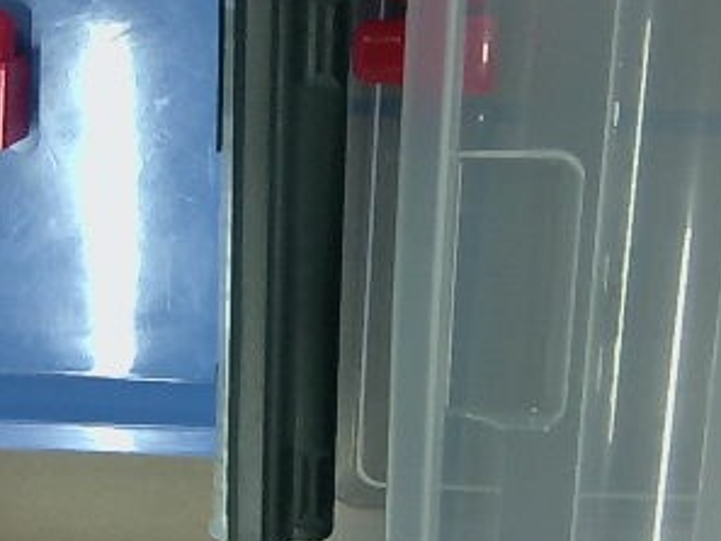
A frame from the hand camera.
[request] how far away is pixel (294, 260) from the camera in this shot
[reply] 12.7 inches or so.
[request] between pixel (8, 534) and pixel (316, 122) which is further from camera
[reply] Looks like pixel (8, 534).
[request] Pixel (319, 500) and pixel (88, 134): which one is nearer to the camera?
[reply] That would be pixel (319, 500).
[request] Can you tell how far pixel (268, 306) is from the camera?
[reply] Pixel (268, 306) sits about 12.8 inches away.
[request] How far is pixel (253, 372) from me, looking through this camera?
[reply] About 13.0 inches.
